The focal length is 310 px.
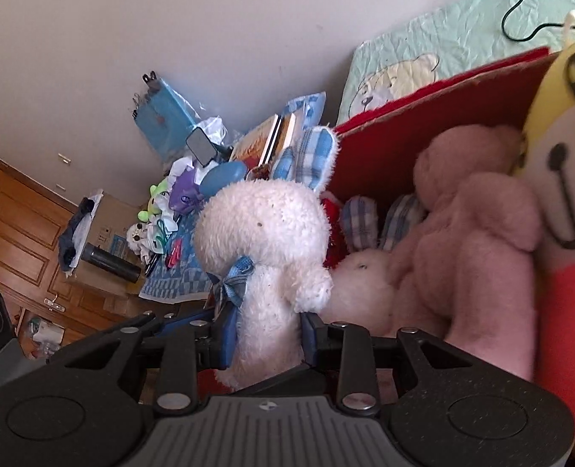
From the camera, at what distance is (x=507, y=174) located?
0.12 meters

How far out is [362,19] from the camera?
47.8 cm

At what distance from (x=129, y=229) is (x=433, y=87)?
1.06 m

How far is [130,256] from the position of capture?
101.1 cm

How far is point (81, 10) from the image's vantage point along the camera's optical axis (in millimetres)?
526

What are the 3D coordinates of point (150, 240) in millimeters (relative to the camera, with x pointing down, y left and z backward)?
(20, 379, -824)

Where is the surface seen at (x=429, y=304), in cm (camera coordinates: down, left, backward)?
(3.3, -6.7, -13.5)

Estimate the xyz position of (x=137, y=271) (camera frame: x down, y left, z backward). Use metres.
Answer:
(0.124, 0.485, -0.943)

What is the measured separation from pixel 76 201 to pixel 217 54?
1933mm

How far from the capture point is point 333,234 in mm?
249

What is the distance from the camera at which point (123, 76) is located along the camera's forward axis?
0.75 metres

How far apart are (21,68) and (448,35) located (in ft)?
4.32

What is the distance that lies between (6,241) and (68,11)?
6.694 ft

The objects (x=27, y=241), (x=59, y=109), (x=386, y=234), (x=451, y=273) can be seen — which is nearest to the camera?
(x=451, y=273)

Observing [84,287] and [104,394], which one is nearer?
[104,394]

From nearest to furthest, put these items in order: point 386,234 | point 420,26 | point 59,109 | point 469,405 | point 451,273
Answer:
1. point 469,405
2. point 451,273
3. point 386,234
4. point 420,26
5. point 59,109

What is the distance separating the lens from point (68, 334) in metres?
1.94

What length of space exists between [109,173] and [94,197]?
396 mm

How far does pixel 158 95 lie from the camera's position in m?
0.74

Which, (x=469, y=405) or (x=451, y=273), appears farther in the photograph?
(x=451, y=273)

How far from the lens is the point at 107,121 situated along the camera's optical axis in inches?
38.15

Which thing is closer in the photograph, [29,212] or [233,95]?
[233,95]

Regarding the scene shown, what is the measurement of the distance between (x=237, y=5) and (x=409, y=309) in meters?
0.63
